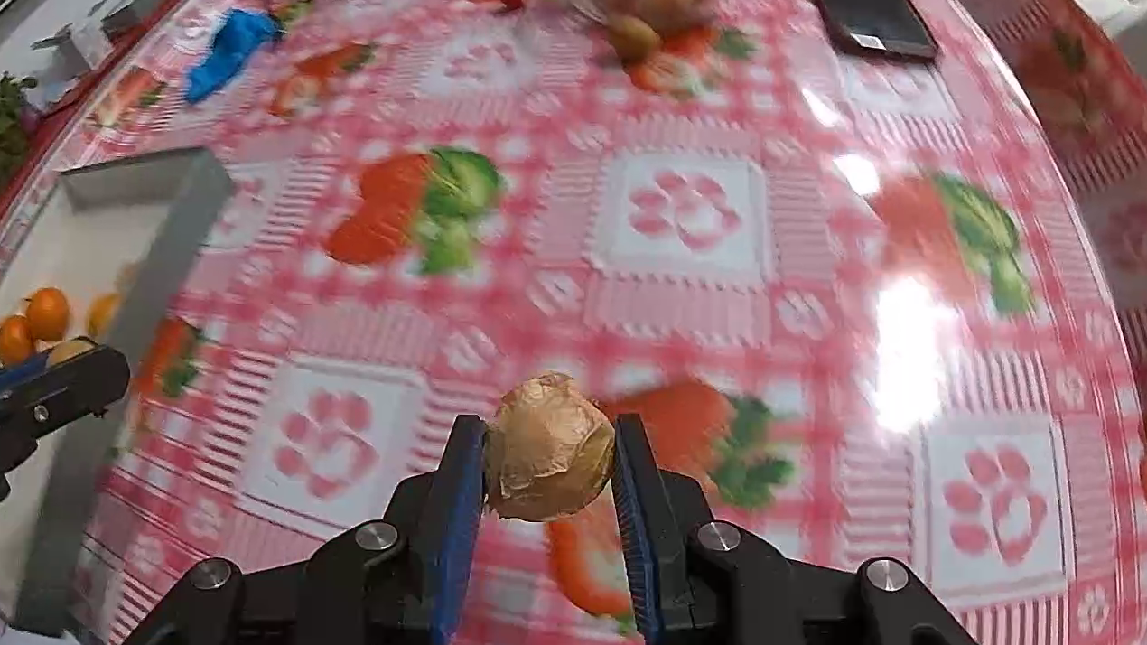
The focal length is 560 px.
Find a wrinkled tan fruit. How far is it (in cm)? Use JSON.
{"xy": [552, 448], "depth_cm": 9.9}
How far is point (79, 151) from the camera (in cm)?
35.7
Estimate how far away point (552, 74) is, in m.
0.307
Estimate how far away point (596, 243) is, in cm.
23.0
